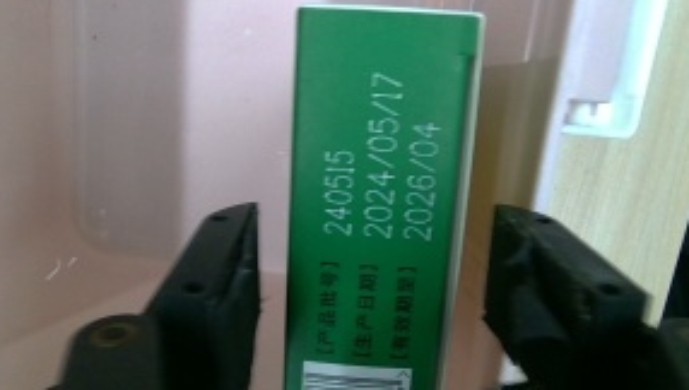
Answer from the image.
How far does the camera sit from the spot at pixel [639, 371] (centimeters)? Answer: The camera is 6.9cm from the spot at pixel [639, 371].
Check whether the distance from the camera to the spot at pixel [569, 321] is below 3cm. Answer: No
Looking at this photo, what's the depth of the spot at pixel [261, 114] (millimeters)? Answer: Estimated at 223mm.
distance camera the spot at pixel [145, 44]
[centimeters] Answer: 21.5cm from the camera.
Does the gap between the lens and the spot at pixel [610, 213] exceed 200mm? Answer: Yes
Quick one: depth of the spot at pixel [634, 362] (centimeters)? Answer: Approximately 7.1cm.
